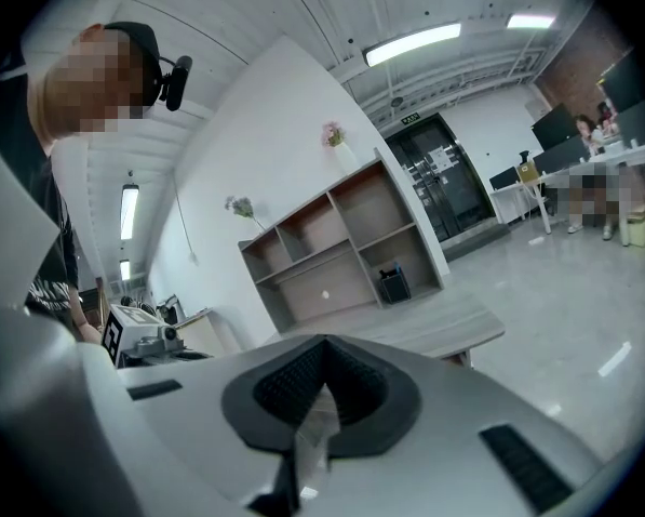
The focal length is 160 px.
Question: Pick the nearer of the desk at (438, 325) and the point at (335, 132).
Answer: The desk at (438, 325)

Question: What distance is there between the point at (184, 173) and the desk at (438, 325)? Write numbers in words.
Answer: Two thousand one hundred forty-nine millimetres

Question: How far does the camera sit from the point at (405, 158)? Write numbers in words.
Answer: Two thousand three hundred twenty-two millimetres

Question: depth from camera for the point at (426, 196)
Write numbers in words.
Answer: Two thousand three hundred twenty-six millimetres

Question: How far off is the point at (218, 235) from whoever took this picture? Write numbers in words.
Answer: One thousand one hundred millimetres

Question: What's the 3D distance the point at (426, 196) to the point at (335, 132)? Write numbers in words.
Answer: Two thousand four hundred seventy millimetres

